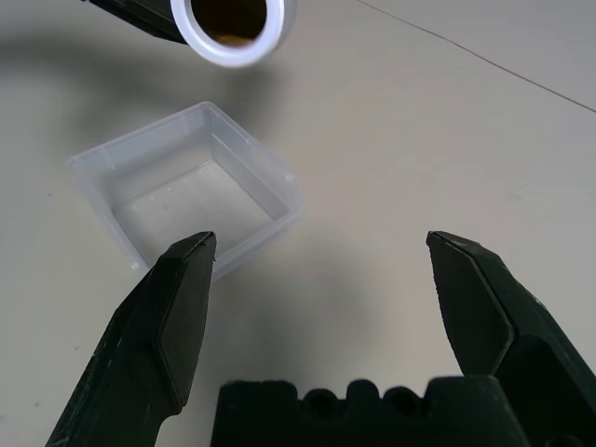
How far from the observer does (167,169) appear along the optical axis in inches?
10.73

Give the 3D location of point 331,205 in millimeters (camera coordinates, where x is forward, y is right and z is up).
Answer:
(260, 27, 12)

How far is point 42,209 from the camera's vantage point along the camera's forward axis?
0.821ft

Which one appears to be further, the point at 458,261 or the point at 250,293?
the point at 250,293

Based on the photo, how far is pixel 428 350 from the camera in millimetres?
197

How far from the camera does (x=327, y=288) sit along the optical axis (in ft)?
0.721

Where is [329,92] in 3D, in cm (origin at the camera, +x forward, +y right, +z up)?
(35.0, 3.4, 12.4)

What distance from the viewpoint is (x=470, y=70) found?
383mm

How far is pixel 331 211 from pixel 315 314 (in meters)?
0.078

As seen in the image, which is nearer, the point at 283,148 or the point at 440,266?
the point at 440,266

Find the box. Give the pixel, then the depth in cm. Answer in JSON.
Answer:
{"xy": [192, 192], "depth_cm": 26.6}

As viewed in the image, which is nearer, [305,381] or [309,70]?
[305,381]

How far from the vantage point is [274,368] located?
0.189 m

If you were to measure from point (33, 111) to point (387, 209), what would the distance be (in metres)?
0.316

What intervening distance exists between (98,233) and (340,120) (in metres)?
0.212

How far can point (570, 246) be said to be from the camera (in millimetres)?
242

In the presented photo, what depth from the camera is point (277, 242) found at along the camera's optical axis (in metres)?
0.240

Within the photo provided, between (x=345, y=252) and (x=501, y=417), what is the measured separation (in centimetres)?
18.0
